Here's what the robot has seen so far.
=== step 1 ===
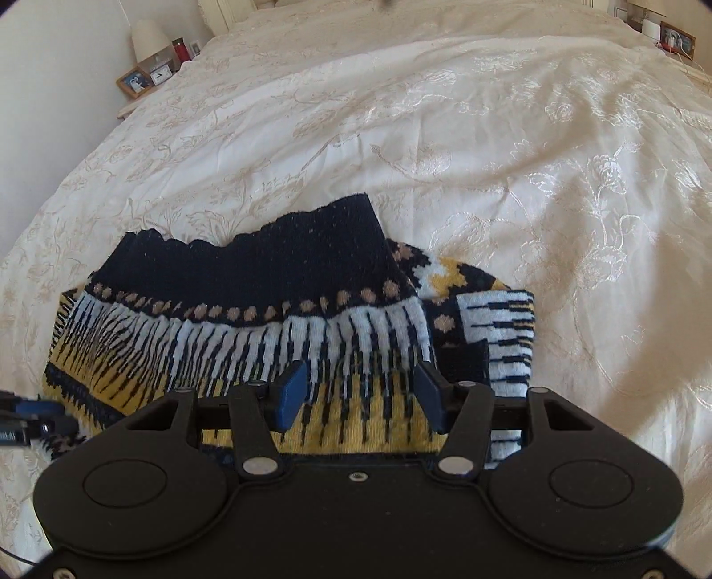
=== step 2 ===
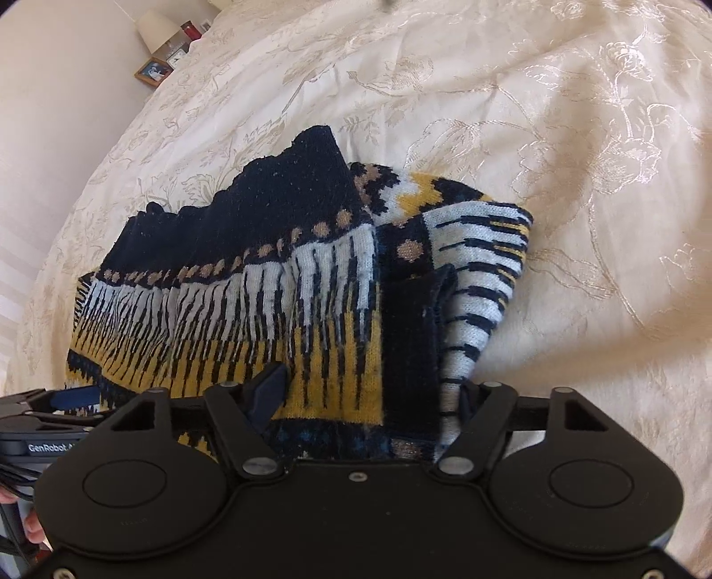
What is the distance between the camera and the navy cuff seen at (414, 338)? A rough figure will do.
Approx. 128 millimetres

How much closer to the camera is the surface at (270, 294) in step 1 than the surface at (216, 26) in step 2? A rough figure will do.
586 millimetres

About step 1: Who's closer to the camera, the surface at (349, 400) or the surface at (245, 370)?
The surface at (349, 400)

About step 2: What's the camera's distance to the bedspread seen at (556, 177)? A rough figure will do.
Approx. 143 millimetres

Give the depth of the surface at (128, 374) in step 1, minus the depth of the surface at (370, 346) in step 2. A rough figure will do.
86 millimetres

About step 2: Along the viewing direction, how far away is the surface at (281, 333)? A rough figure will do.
Approx. 160 millimetres

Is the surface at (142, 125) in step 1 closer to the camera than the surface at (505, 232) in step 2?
No

